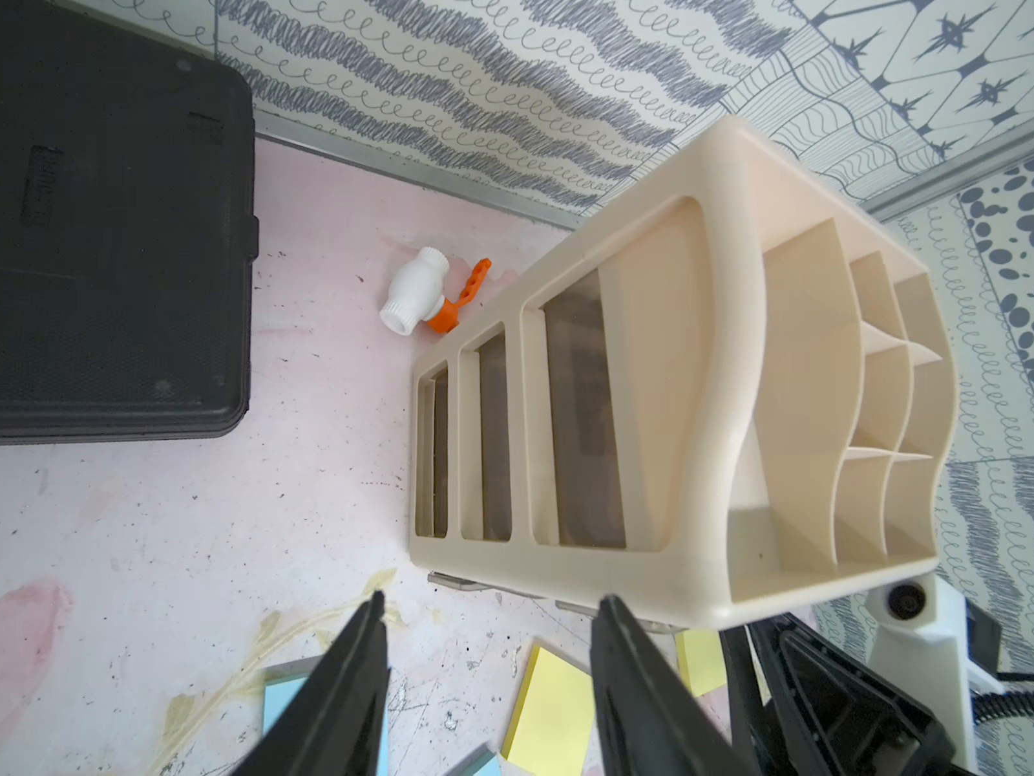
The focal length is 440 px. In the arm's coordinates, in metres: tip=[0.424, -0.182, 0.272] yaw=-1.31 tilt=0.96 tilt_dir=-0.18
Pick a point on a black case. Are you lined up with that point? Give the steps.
Black case: pixel (61, 222)
Where the gripper would land if lowered vertically: (297, 578)
Error right in the image ≈ -0.150 m
Error up in the image ≈ 0.162 m
Image right, in the arm's axes = (cos(yaw), sin(yaw)) = (cos(-1.31), sin(-1.31)) = (0.258, -0.966)
Image up, in the arm's axes = (-sin(yaw), cos(yaw)) = (0.966, 0.258)
Move = error right · image right + error up · image up = -0.150 · (0.258, -0.966) + 0.162 · (0.966, 0.258) = (0.118, 0.187) m
Goal = tip + move = (0.424, -0.182) + (0.118, 0.187) = (0.542, 0.005) m
Length of the move = √(0.118² + 0.187²) = 0.221 m
Lined up (within 0.02 m)? 0.221 ≥ 0.02, so no
